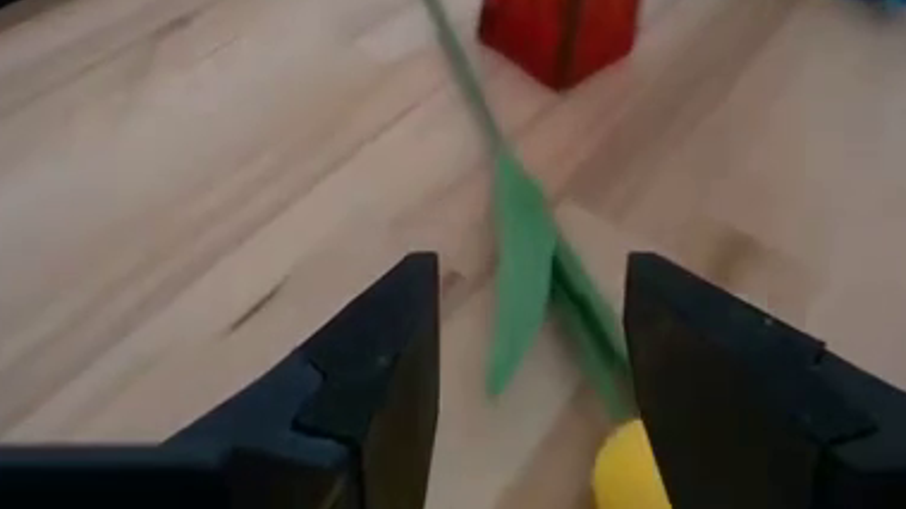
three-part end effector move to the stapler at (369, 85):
Not in this picture.
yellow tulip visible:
Yes.
